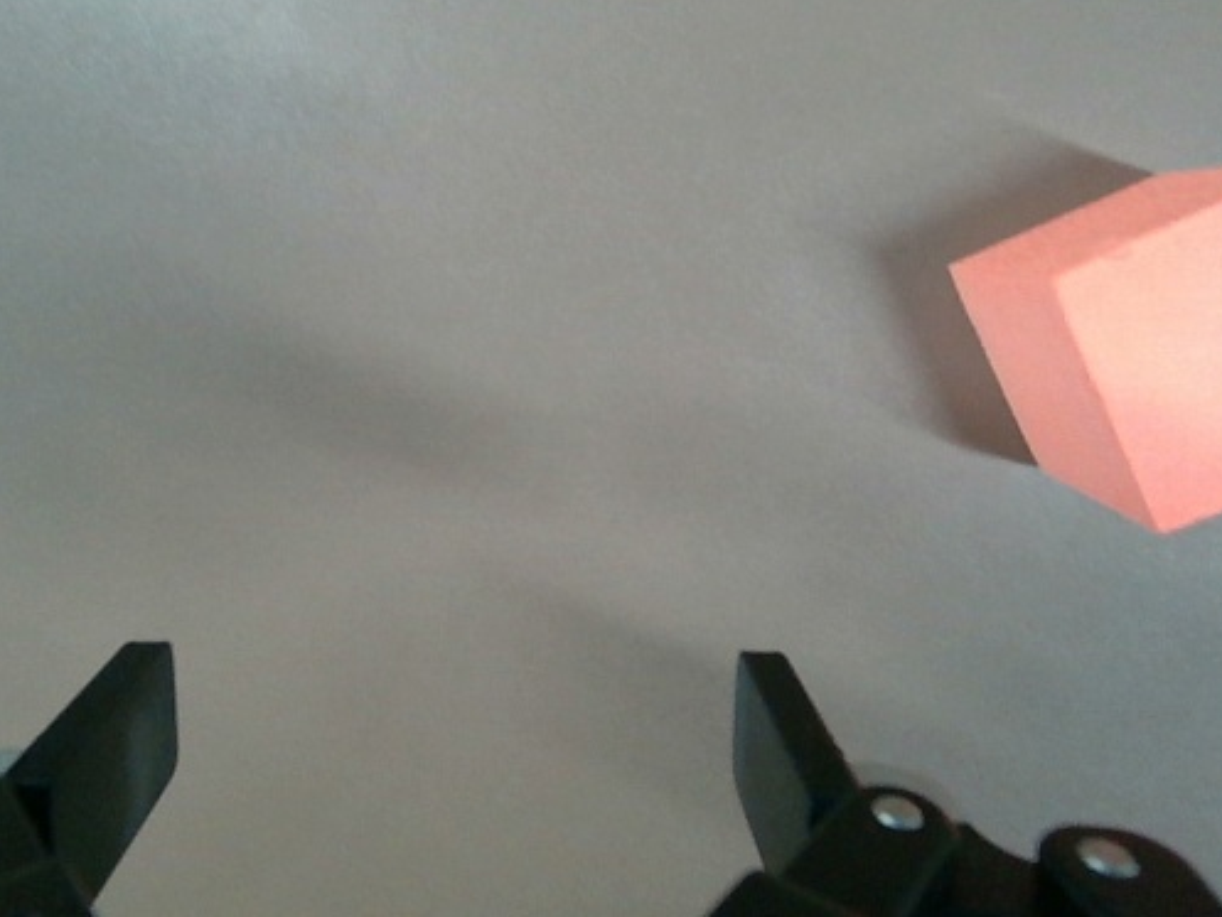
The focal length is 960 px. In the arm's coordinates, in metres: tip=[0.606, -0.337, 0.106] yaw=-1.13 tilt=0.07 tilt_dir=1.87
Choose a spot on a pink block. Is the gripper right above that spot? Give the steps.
Pink block: at (1134, 320)
Spot straight below the gripper: (510, 522)
Gap right in the image ~ 0.136 m
Gap up in the image ~ 0.060 m
Image right, in the arm's axes = (cos(yaw), sin(yaw)) = (cos(-1.13), sin(-1.13)) = (0.427, -0.904)
Image up, in the arm's axes = (-sin(yaw), cos(yaw)) = (0.904, 0.427)
Move = gap right * image right + gap up * image up = 0.136 * (0.427, -0.904) + 0.060 * (0.904, 0.427) = (0.112, -0.097) m
Target = tip + move = (0.606, -0.337) + (0.112, -0.097) = (0.718, -0.434) m
Distance to move = sqrt(0.112**2 + (-0.097)**2) = 0.148 m
Lined up (within 0.02 m)? 0.148 >= 0.02, so no
